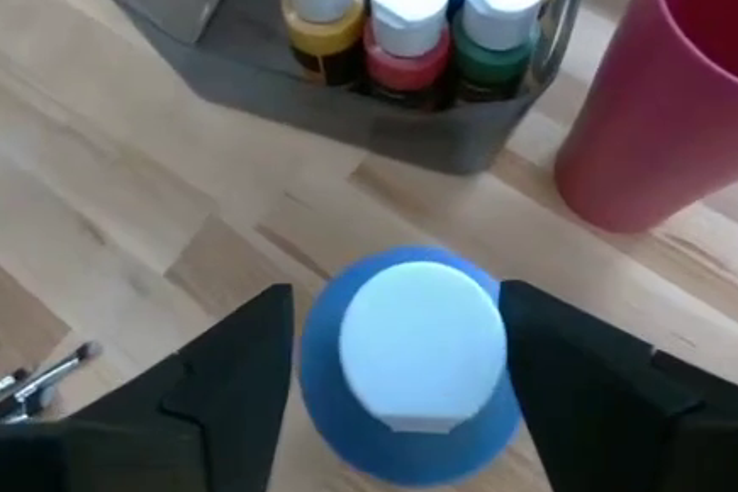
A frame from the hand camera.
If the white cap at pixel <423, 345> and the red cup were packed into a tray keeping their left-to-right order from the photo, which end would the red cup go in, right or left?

right

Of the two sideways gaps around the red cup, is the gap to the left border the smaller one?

no

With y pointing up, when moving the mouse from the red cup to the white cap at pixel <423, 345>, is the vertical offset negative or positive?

negative

